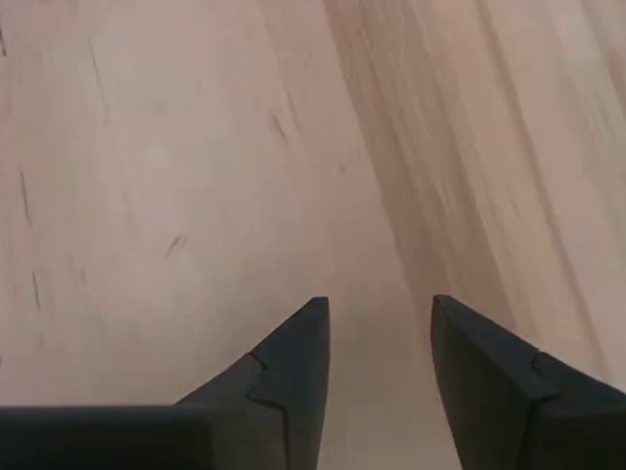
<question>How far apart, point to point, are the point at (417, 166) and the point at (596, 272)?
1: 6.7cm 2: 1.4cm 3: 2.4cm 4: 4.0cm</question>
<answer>1</answer>
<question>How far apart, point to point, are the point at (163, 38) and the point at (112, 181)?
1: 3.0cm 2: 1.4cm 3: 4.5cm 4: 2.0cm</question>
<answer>3</answer>
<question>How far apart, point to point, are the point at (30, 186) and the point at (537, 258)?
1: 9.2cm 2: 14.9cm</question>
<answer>2</answer>
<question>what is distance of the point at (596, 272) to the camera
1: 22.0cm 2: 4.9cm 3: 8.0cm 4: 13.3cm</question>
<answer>4</answer>
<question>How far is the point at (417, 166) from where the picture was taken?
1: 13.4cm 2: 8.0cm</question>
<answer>1</answer>
